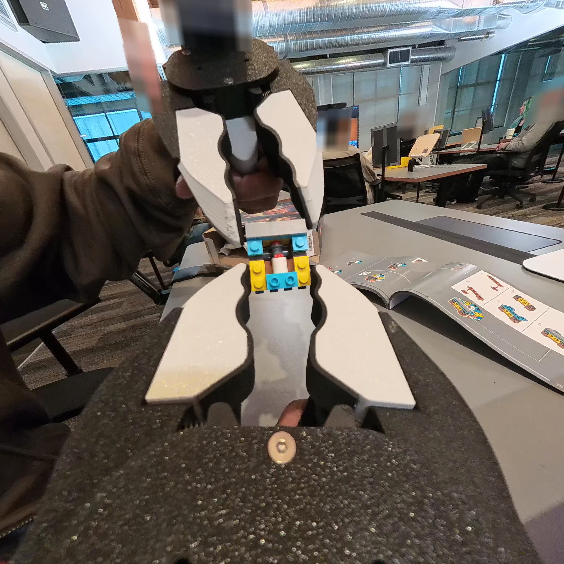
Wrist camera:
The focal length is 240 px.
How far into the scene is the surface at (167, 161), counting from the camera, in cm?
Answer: about 22.8 cm
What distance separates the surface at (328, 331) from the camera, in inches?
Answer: about 3.3 in
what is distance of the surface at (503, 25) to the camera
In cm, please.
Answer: about 453.7 cm
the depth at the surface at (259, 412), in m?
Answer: about 0.218 m
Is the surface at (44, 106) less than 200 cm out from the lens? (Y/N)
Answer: N
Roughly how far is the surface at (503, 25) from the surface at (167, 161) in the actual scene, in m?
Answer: about 7.788 m
